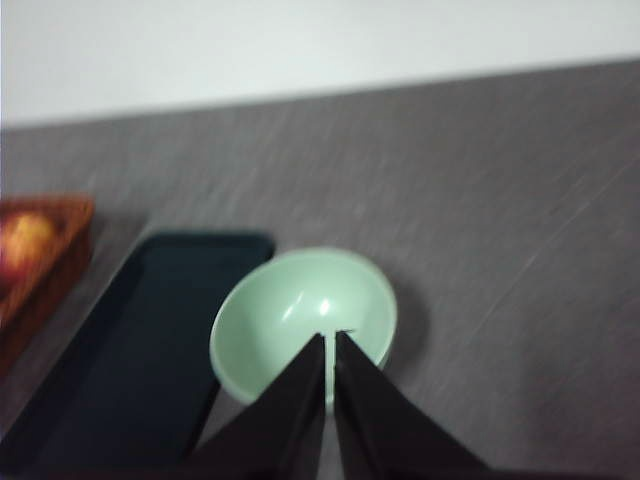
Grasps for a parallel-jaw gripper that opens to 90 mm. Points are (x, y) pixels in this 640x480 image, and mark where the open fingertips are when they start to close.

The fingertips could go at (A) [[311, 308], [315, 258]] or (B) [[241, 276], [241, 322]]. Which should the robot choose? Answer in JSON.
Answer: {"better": "A", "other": "finger_hits_object"}

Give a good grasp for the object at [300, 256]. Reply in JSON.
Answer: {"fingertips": [[352, 333], [415, 318]]}

